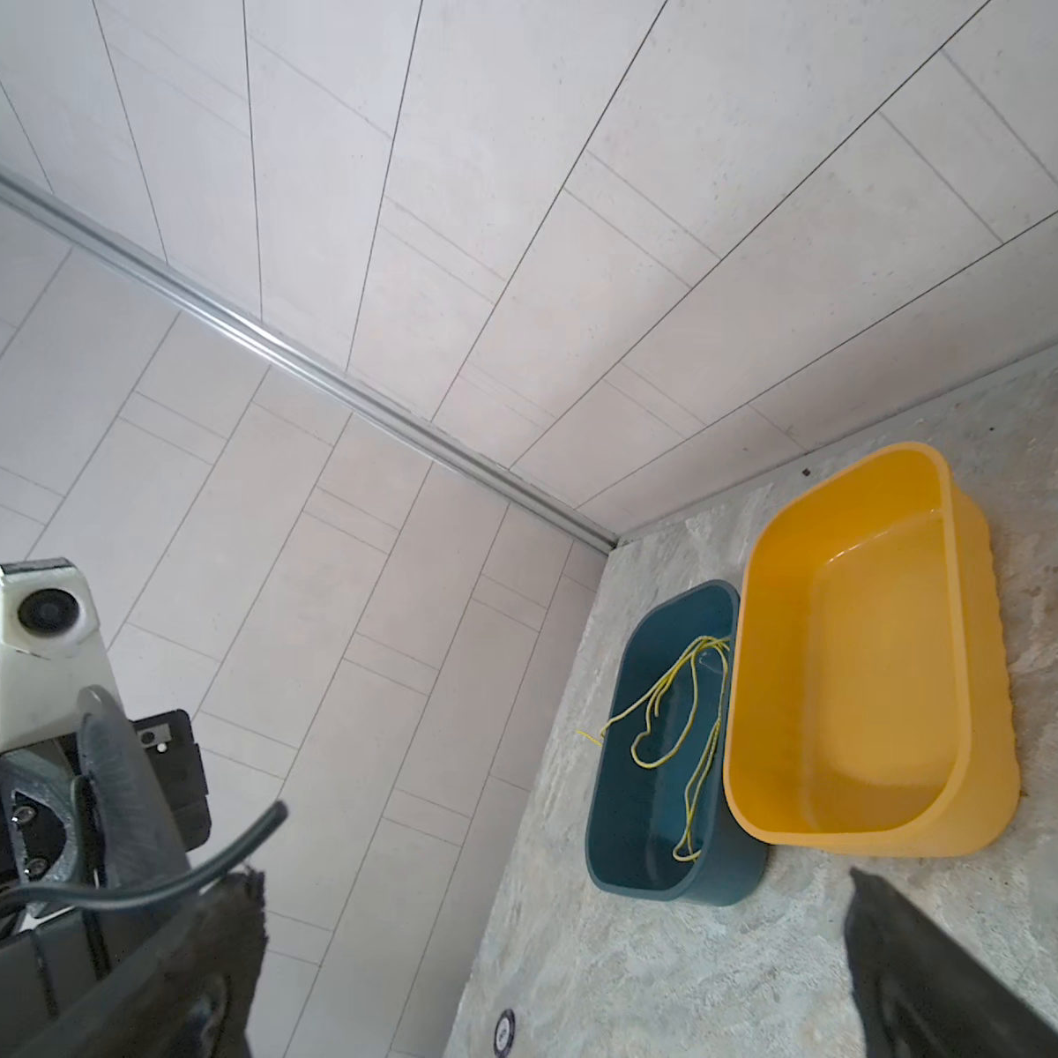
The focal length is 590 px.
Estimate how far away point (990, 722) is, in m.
0.29
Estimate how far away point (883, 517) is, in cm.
44.5
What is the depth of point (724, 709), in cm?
50.1
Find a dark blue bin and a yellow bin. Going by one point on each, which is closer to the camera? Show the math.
Dark blue bin: at (636, 824), depth ≈ 54.0 cm
Yellow bin: at (871, 733), depth ≈ 39.3 cm
Depths: 39.3 < 54.0
Closer: yellow bin
